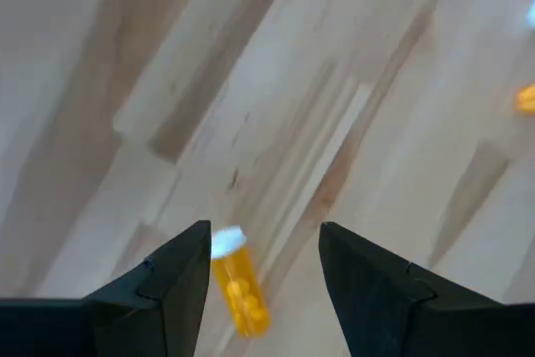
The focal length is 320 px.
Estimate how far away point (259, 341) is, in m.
0.215
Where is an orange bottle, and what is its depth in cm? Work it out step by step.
Position in the image: (239, 288)
Edge pixels: (221, 229), (255, 336)
Size in the image = √((255 − 221)² + (336 − 229)²) = 112 px
Physical size ≈ 6.8 cm
Distance = focal length × physical size ÷ size in the image = 320 × 6.8 ÷ 112 = 19.4 cm
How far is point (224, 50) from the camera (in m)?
0.199
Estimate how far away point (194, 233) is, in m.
0.093
